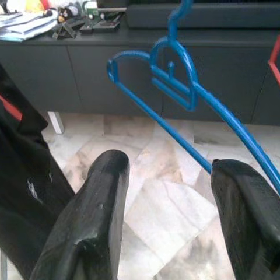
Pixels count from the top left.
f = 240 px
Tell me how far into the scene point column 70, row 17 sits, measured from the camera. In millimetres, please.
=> 1166 mm
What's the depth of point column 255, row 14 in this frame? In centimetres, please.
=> 85.6 cm
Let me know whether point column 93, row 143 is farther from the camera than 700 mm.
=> yes
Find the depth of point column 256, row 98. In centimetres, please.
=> 91.3 cm
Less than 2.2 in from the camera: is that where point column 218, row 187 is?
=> no
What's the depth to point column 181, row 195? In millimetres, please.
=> 1014 mm
